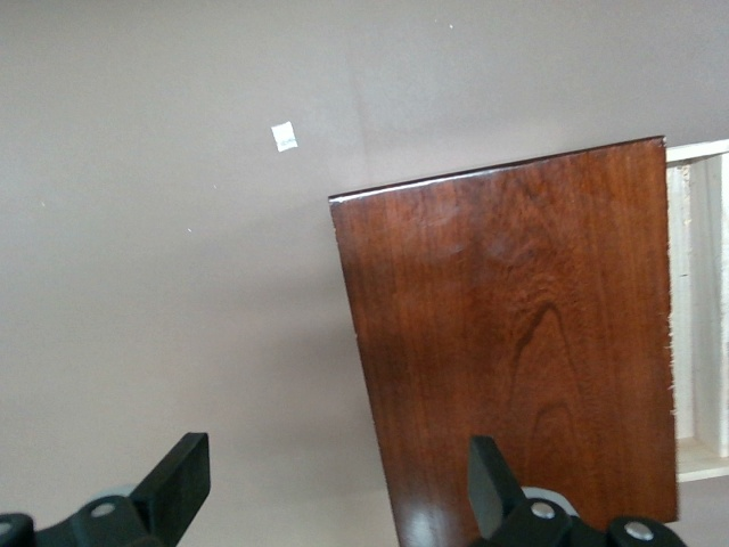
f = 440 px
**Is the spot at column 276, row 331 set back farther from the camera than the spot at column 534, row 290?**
yes

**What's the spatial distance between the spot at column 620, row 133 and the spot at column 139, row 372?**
685 mm

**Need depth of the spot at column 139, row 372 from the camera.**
598 mm

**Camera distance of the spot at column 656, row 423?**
374 mm

